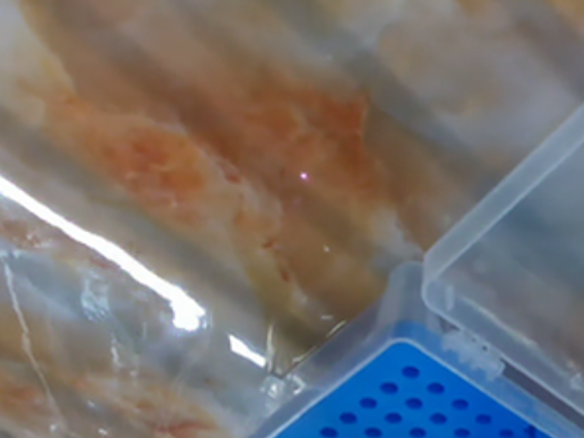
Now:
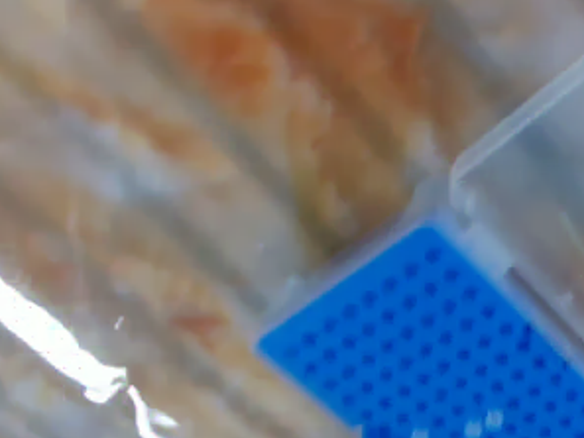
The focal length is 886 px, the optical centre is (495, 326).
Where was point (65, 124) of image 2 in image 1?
out of view
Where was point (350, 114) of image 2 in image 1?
[302, 211]
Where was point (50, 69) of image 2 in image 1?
out of view
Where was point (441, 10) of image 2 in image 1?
[385, 93]
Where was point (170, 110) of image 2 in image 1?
[102, 228]
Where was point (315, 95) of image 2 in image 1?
[259, 196]
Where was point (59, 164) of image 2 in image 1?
out of view
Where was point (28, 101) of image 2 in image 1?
out of view
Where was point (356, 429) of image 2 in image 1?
out of view
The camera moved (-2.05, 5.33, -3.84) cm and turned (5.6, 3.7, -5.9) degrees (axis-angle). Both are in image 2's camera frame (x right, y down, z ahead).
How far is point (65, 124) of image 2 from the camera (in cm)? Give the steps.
Match in image 1: out of view, so can't triangulate
Estimated depth ≈ 28.7 cm
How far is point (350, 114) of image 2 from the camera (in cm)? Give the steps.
Match in image 1: (302, 211)
Lens distortion: small
With the camera's turn undone = (302, 211) rotated by (-5.6, -3.7, 5.9) degrees = (252, 275)
Parallax in y = 275 - 114 = 161 px
Pixels from centre = 275 - 326 = -51 px
Depth = (focal length * move down - pixels from centre * move ahead) / parallax = (886 * 5.33 - (-51) * (-3.84)) / 161 = (4722.38 - 195.84) / 161 = 4526.54 / 161 = 28.1 cm
